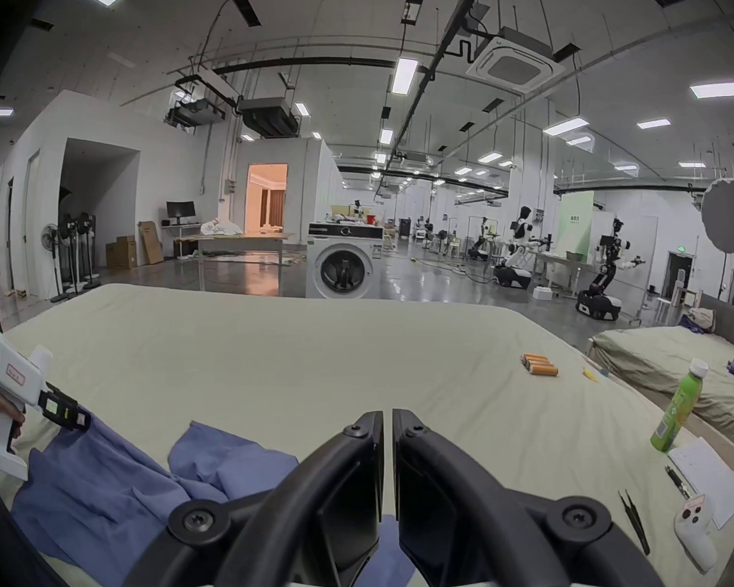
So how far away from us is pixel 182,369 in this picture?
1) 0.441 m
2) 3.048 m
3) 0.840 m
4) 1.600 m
1
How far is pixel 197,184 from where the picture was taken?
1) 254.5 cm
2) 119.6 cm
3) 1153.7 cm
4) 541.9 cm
4
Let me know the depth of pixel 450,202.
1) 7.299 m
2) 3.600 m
1
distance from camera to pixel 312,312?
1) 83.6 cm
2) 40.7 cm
1
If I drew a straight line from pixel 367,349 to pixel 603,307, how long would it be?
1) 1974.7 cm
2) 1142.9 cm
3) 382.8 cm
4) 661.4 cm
3
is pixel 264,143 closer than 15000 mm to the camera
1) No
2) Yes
2
